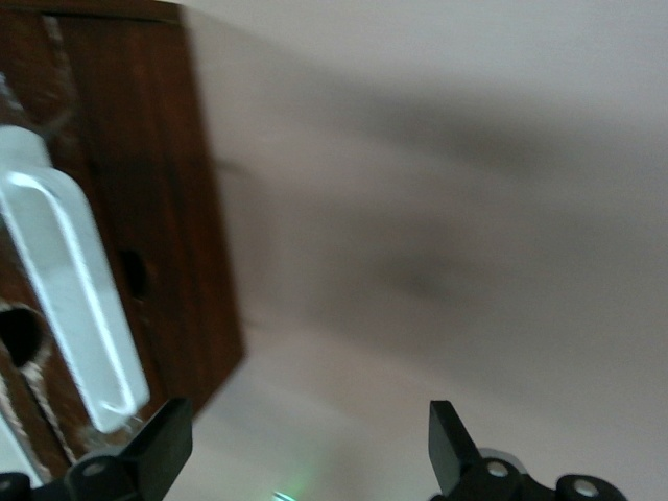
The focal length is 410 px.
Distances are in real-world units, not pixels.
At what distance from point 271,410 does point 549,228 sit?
39.5cm

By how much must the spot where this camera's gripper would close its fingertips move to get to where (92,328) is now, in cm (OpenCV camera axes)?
(-15.0, -0.5, 10.2)

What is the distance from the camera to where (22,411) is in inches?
9.52

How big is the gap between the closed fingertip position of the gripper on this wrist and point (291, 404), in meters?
0.358

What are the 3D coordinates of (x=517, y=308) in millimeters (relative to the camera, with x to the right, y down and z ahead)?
(144, 42, 322)

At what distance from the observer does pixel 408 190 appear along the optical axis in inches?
12.11

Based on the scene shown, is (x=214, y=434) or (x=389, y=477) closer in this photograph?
(x=389, y=477)

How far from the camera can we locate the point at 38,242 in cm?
22.7

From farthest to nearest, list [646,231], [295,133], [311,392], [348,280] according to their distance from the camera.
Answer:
[311,392], [348,280], [295,133], [646,231]

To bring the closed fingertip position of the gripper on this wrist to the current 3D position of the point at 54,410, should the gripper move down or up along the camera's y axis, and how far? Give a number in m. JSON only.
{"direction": "down", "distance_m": 0.048}

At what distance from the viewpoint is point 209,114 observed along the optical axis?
340mm

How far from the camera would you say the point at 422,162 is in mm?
294

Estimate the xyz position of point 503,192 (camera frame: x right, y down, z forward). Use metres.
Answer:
(0.117, -0.045, 0.283)

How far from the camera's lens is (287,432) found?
526 mm

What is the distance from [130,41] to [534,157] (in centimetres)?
28.0

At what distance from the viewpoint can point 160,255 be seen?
0.323 meters

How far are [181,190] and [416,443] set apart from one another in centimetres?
35.5

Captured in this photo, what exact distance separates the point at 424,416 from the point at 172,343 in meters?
0.259

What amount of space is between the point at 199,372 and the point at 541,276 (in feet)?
1.052

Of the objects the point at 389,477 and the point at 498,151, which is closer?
the point at 498,151

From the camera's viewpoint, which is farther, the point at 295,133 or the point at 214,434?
the point at 214,434

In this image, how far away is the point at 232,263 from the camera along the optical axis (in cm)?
41.6

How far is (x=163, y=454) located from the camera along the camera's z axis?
0.401 ft

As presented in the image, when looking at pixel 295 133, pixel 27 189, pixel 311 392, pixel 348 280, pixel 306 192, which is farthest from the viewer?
pixel 311 392

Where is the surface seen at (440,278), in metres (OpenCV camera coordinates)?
(0.086, 0.018, 0.334)

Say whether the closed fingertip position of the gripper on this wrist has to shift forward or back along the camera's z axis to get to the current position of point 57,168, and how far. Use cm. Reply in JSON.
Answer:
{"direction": "forward", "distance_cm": 7.2}

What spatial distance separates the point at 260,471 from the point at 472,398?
377 millimetres
